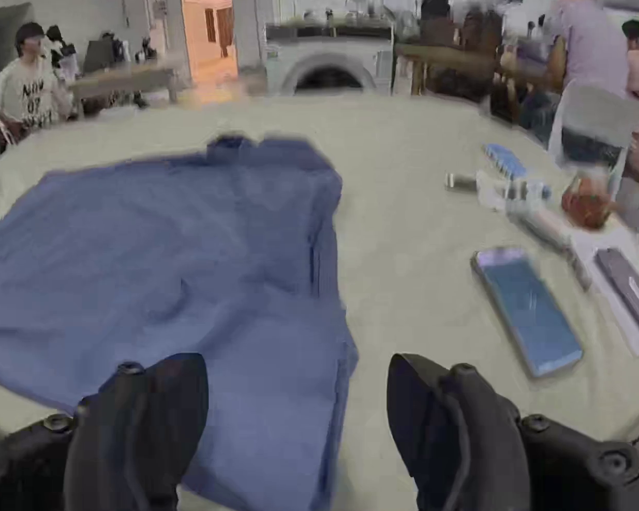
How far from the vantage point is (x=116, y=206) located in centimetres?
36.0

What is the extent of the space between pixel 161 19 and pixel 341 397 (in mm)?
6799

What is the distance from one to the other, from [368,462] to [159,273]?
24.7 cm

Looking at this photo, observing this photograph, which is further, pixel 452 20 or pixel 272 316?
pixel 452 20

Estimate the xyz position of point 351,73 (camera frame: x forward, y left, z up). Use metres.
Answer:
(1.164, -0.160, 0.820)

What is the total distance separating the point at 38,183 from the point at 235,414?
684 millimetres

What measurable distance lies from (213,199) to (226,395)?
26.4cm

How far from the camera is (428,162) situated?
1.579 feet

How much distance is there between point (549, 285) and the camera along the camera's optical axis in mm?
268

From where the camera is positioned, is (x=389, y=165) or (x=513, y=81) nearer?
(x=389, y=165)

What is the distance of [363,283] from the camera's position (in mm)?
279

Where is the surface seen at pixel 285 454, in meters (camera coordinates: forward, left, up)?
(0.154, 0.018, -0.123)

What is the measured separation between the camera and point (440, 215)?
0.362 m

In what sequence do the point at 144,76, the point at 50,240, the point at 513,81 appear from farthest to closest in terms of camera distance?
the point at 513,81, the point at 144,76, the point at 50,240

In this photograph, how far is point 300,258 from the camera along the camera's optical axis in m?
0.278

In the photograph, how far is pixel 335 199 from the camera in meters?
0.367

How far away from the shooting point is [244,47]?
4.798 metres

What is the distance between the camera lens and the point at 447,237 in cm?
33.0

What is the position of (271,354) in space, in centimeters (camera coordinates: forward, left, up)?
(20.9, 3.5, -7.3)

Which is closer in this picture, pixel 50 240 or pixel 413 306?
pixel 413 306

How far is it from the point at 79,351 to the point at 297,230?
24.4cm

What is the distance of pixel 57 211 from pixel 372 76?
129.6 centimetres

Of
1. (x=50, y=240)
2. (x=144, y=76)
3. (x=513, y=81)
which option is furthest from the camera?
(x=513, y=81)
